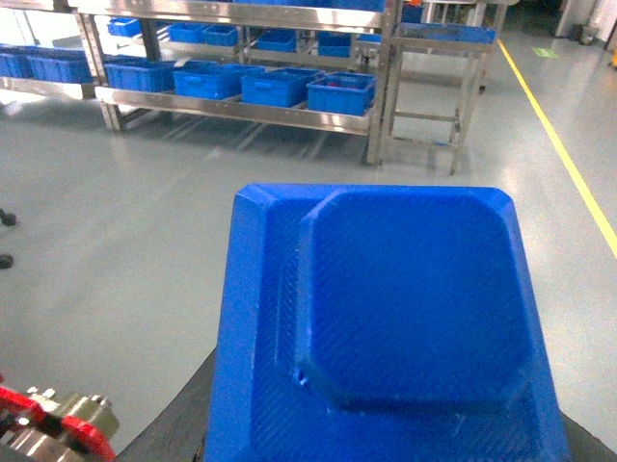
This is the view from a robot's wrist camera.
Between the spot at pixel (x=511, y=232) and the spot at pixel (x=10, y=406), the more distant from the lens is the spot at pixel (x=10, y=406).
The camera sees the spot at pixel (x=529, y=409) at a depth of 6.5 cm.
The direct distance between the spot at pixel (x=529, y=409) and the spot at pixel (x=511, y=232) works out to 3.0 cm.
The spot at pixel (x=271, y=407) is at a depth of 6.0 cm.
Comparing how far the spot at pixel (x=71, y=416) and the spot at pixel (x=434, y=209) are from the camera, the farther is the spot at pixel (x=71, y=416).
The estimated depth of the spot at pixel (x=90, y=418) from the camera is 38.0 cm.
